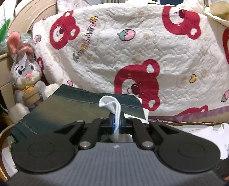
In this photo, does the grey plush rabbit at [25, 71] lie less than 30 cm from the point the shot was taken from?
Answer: No
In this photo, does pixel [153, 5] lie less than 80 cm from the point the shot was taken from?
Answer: Yes
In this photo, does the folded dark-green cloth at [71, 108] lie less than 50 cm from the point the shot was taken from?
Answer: Yes
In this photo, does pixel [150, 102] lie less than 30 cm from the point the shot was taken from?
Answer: No
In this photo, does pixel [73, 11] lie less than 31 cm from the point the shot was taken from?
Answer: No
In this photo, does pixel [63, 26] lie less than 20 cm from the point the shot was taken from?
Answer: No
